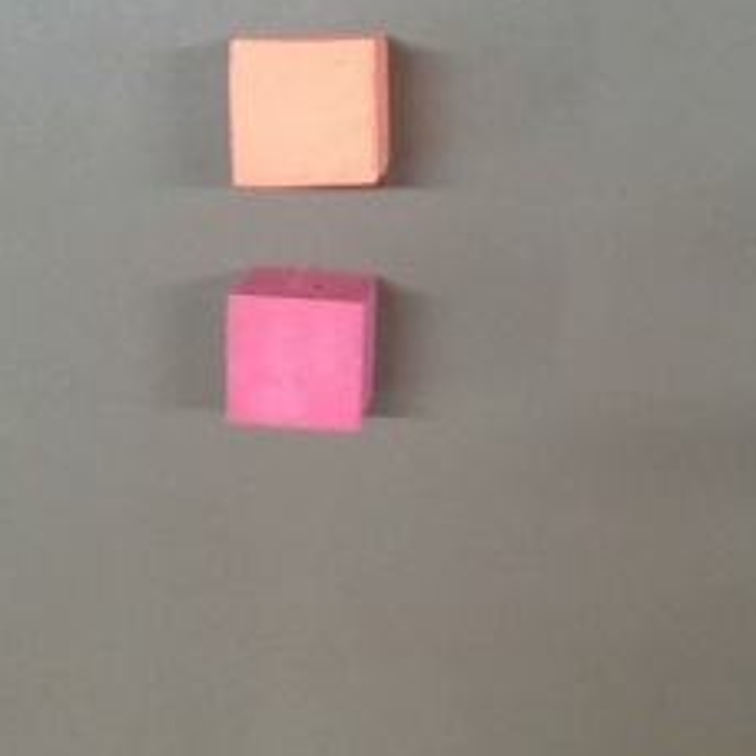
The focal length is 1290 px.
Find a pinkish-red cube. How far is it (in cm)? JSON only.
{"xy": [300, 343], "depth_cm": 56.1}
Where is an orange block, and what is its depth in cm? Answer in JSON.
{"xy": [306, 94], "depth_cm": 52.7}
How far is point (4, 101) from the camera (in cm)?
59.5
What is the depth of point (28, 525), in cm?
65.6
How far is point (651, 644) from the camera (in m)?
0.658
